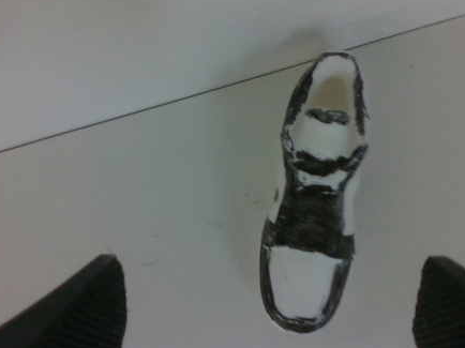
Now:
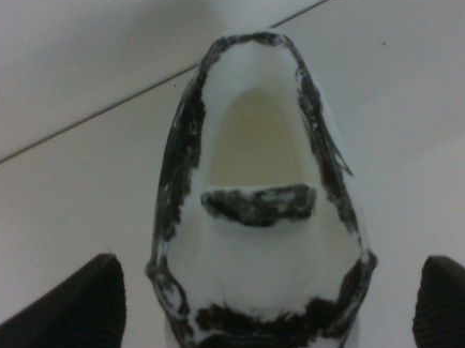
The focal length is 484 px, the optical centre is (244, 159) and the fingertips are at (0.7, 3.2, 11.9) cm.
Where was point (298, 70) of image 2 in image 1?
[355, 70]
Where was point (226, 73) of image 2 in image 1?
[324, 67]
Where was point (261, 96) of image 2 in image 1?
[338, 79]
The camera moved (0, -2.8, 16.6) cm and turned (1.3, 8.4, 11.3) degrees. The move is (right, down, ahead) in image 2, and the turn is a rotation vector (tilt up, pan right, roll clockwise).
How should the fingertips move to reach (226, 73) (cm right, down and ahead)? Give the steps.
Match in image 1: (324, 67)
Lens distortion: small
Corrected for the turn = (324, 67) rotated by (-1.3, -8.4, -11.3) degrees = (234, 72)
Shift in x = 234 − 226 = 8 px, too small to triangulate
Depth ≈ 12.5 cm
Right of the camera = (x − centre x) × depth / focal length = (226 − 244) × 12.5 / 484 = -0.5 cm
Down from the camera = (y − centre y) × depth / focal length = (73 − 159) × 12.5 / 484 = -2.2 cm
From the fingertips = (right, down, depth) − fingertips = (-0.5, -2.2, 12.5) − (0.7, 3.2, 11.9) = (-1.2, -5.4, 0.6) cm
Between the fingers? no
